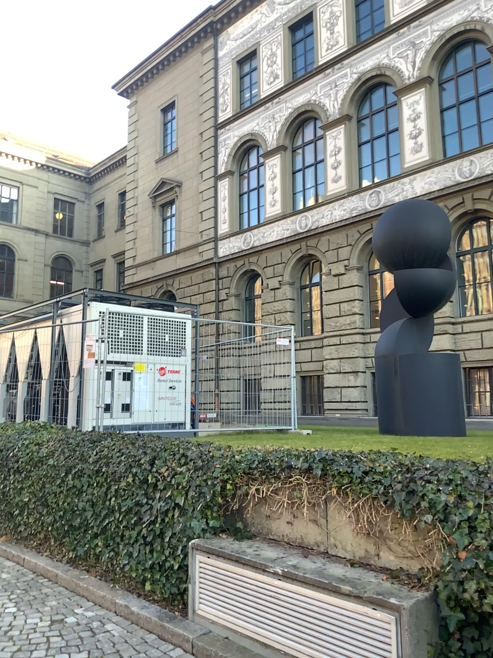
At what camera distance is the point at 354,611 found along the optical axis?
2.82m

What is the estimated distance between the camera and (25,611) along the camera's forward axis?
13.2 ft

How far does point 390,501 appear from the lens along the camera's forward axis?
10.1 feet

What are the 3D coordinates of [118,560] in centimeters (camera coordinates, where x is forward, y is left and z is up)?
(456, 106, -199)

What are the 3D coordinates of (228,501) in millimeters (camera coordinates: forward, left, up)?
(3965, 123, -1303)

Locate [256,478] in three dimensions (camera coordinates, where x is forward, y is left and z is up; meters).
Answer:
(3.87, -0.08, -1.11)

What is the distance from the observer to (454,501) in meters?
2.76

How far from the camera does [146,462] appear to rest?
4770 millimetres

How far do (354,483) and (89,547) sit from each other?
2.84 meters

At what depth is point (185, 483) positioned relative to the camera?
427 cm

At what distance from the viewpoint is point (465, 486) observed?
9.08 ft

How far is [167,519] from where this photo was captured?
4.17 metres

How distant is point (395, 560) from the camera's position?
3053 millimetres

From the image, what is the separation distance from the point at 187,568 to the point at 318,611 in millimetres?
1221
